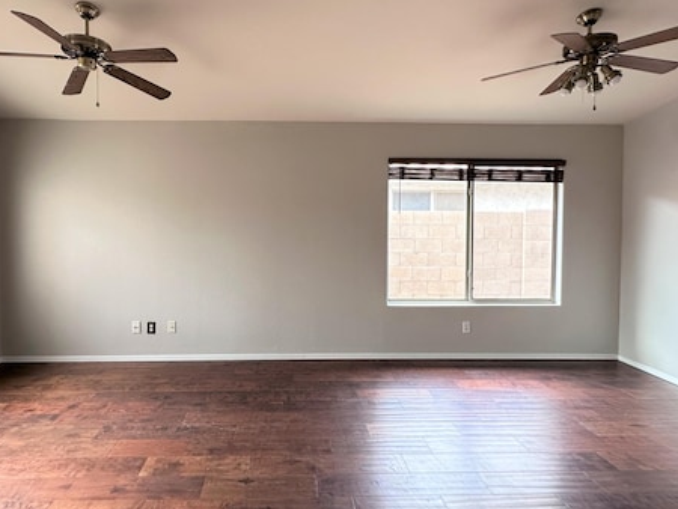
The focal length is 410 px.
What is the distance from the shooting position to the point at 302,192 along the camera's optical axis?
13.9ft

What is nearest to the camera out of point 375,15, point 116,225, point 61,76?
point 375,15

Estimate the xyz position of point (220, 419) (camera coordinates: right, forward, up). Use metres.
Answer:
(-0.90, 3.03, -1.22)

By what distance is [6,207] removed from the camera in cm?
379

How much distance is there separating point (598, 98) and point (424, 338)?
9.35 ft

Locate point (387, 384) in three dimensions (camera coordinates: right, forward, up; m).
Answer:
(0.41, 3.81, -1.16)

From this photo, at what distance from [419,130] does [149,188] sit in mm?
2904

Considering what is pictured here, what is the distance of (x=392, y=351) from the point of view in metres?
4.48

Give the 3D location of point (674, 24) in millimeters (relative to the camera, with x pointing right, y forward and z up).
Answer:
(2144, 2788, 1498)

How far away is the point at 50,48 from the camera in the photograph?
2.59 meters

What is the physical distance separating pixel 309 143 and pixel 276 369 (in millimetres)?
2331

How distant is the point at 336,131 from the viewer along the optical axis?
13.8 ft

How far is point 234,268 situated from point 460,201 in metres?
2.55

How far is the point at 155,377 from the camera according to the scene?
3.75 m

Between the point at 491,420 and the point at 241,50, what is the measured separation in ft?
10.9

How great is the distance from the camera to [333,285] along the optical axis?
171 inches

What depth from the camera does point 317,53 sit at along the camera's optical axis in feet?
9.68

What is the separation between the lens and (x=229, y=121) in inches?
159

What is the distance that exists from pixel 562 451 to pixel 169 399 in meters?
2.87

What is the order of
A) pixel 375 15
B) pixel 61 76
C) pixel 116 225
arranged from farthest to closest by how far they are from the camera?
1. pixel 116 225
2. pixel 61 76
3. pixel 375 15

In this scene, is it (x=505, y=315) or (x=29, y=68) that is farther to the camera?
(x=505, y=315)

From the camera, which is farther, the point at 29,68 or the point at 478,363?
the point at 478,363

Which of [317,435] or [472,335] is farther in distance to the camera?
[472,335]
